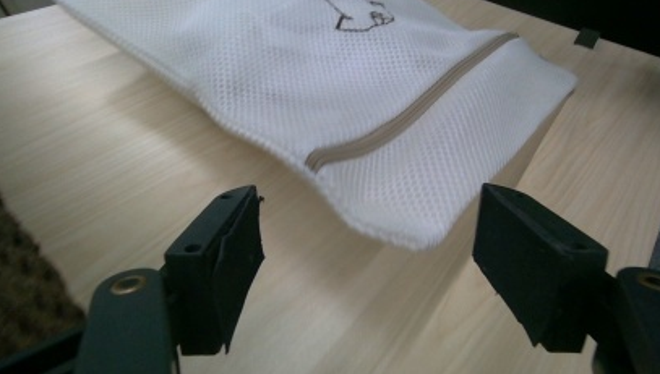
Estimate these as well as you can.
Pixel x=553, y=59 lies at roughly 358mm from the camera.
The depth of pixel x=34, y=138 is 263mm.
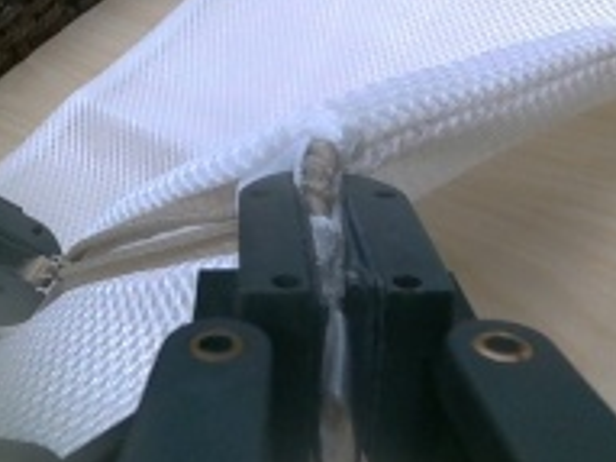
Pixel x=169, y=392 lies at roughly 64mm from the camera.
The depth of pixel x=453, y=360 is 71mm.
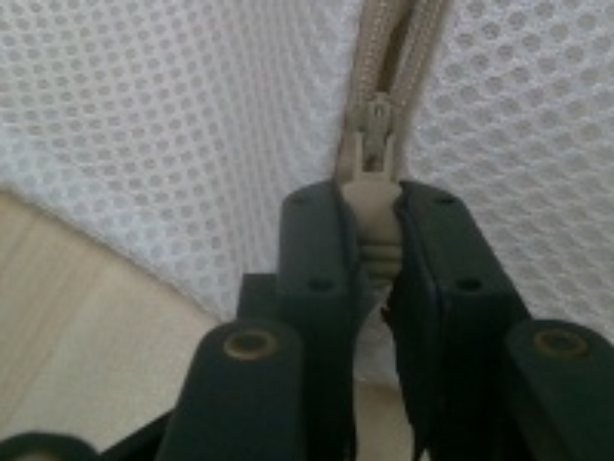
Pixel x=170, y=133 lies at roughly 134mm from the camera.
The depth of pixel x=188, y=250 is 131mm.
